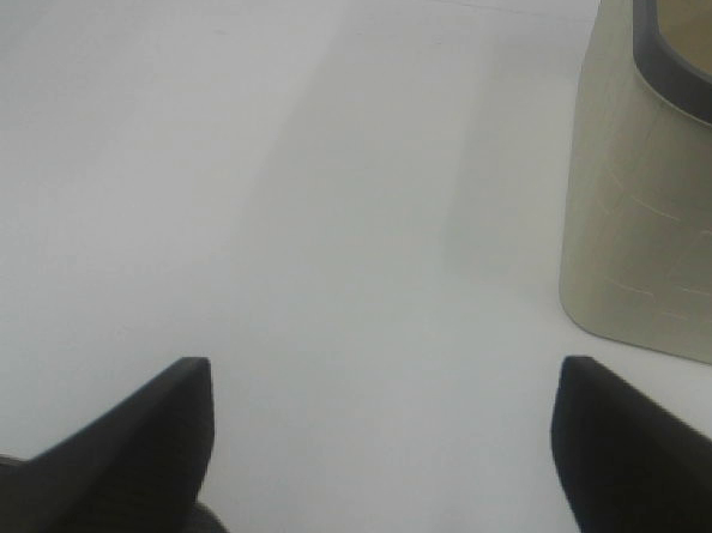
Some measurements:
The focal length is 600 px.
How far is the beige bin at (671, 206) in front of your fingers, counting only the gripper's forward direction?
~0.192 meters
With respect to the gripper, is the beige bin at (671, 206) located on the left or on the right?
Right
